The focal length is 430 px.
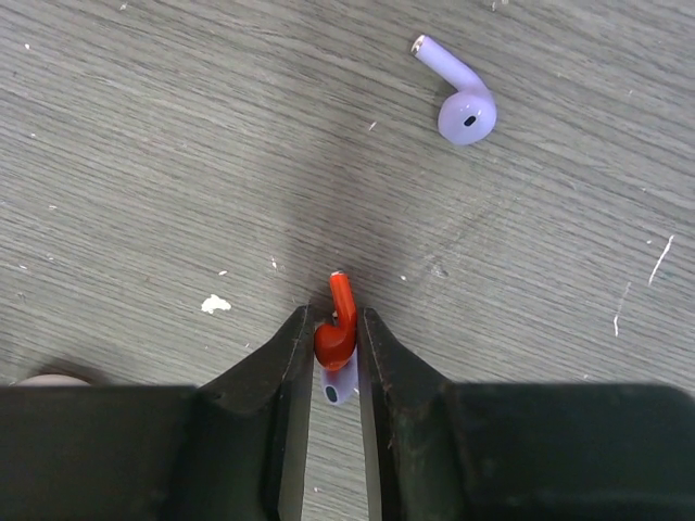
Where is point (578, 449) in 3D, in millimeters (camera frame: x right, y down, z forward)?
(17, 13, 30)

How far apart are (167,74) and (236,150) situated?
0.096 ft

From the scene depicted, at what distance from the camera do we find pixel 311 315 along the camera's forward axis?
0.467 feet

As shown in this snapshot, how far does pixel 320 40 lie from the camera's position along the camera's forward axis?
0.123 metres

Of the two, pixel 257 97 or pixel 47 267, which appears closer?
pixel 257 97

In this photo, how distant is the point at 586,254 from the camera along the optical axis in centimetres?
14.1

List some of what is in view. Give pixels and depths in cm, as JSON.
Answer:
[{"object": "orange-red earbud", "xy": [338, 329], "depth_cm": 14.2}, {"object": "purple earbud", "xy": [338, 388], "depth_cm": 15.2}]

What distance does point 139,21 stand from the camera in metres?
0.123

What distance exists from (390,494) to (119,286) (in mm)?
124

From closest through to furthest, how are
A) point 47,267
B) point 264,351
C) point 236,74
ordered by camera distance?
point 264,351, point 236,74, point 47,267

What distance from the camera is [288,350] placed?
102 millimetres

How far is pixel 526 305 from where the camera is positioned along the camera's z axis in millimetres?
148

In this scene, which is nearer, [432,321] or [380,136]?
[380,136]

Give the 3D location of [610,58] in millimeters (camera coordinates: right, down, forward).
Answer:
(77, -60, 121)

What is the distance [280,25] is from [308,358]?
10.0 centimetres

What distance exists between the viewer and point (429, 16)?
12.0 cm

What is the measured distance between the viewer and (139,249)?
0.481 feet

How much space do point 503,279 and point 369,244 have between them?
0.047 m
